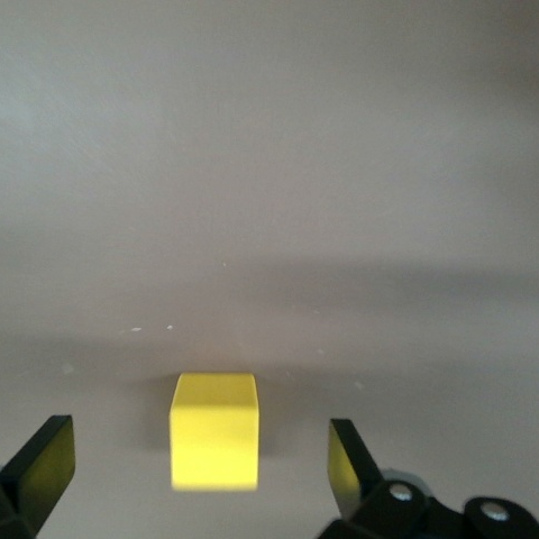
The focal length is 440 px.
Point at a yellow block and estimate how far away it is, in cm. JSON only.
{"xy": [215, 404], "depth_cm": 24.5}
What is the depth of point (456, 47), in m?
0.250
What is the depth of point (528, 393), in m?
0.291
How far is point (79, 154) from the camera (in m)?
0.261
